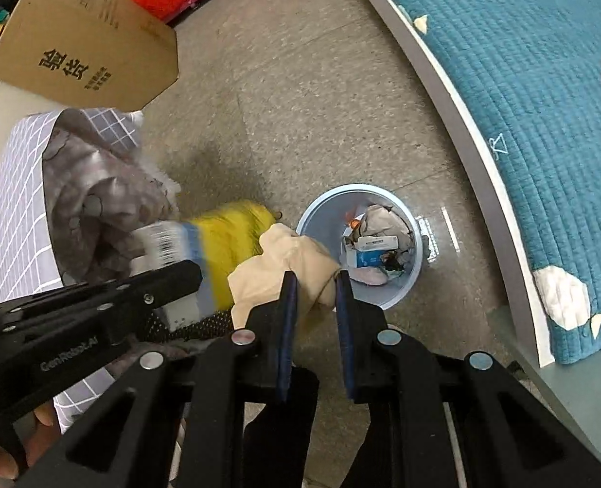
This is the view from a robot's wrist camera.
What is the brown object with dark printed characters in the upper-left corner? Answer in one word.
box
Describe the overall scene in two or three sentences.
A black gripper holds a crumpled tan piece of material near a round bin with trash in it, on a speckled grey floor. A teal quilted surface with a few pale crumpled pieces on it is on the right, and a white-and-grey grid-patterned fabric is on the left. A cardboard box with printed characters sits in the upper left, and a blurry yellow and white item is beside the gripper.
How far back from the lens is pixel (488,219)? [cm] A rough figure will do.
42
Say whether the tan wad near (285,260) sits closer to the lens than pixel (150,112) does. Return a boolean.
True
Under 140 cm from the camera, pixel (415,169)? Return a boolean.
True
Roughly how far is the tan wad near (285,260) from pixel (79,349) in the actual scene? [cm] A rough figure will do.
9
